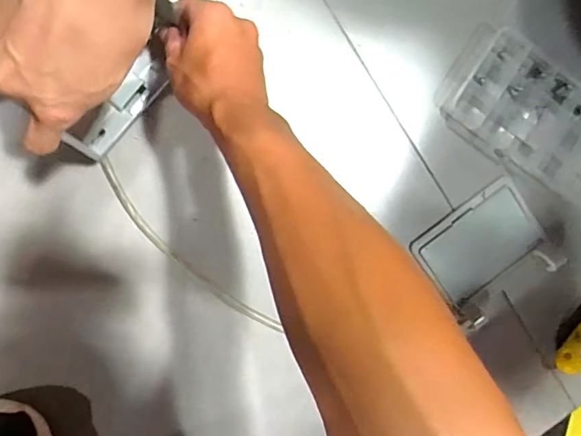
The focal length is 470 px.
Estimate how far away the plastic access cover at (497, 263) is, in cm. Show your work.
Opposite edges: (439, 288), (537, 220)
Real span ≈ 11.8 cm
Span in pixels = √((537 − 439)² + (288 − 220)²) = 119 px
Depth = focal length × real span / span in pixels = 470 × 11.8 / 119 = 46.6 cm
